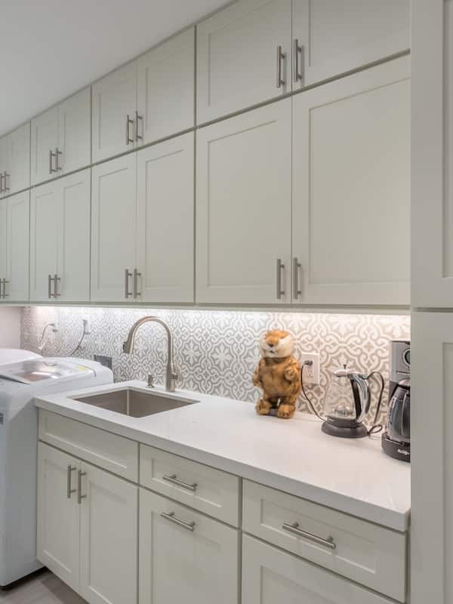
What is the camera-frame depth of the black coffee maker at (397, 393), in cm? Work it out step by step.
Opposite edges: (395, 340), (395, 458)
Real span across the view ~ 35.2 cm
Span in the image = 458 - 340 = 118 px
Focal length ~ 420 px
Distance = focal length * real span / span in the image = 420 * 35.2 / 118 = 125.3 cm
